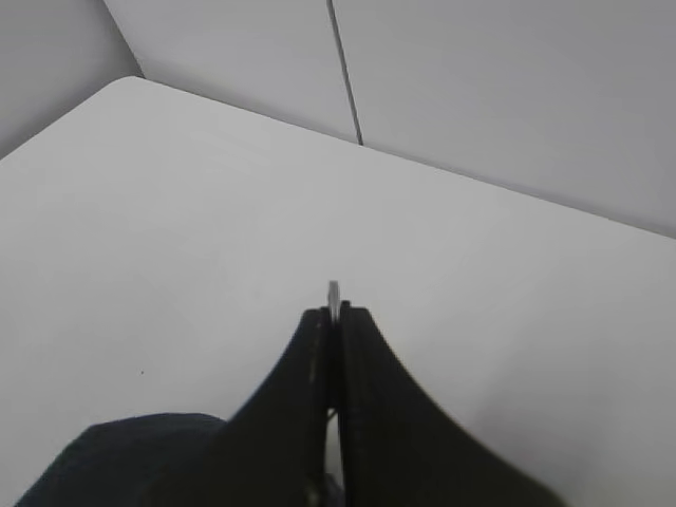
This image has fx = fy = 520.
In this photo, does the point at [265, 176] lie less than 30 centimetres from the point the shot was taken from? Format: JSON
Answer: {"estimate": false}
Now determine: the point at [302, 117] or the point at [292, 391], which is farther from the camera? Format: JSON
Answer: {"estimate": "point at [302, 117]"}
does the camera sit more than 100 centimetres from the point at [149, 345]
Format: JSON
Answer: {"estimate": false}
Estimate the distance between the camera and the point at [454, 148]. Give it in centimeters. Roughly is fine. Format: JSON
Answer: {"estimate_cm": 45}
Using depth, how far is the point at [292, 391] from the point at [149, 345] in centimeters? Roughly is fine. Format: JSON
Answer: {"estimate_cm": 37}
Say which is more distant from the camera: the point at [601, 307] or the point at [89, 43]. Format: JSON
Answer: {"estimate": "point at [89, 43]"}
